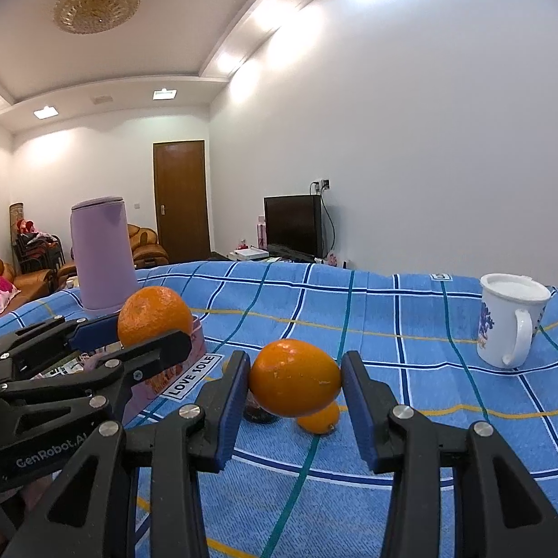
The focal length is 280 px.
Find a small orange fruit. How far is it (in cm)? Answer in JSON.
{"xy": [294, 380], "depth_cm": 10.6}
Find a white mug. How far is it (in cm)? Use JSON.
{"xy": [513, 300], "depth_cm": 23.1}
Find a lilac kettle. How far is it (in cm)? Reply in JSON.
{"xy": [100, 234], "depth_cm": 42.8}
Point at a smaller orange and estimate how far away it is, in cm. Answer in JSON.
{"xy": [321, 423], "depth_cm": 19.7}
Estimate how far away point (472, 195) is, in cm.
102.4
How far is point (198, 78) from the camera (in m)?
2.880
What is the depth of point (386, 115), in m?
1.307
